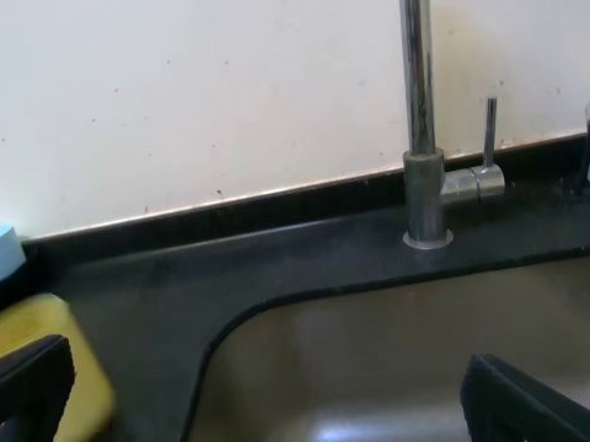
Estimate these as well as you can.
In this wrist-cam shot, is the faucet at <436, 189> right of the fingers? Answer: yes
What depth does the camera see the faucet at <436, 189> at? I need it in centimeters. Answer: Maybe 37.5 centimetres.
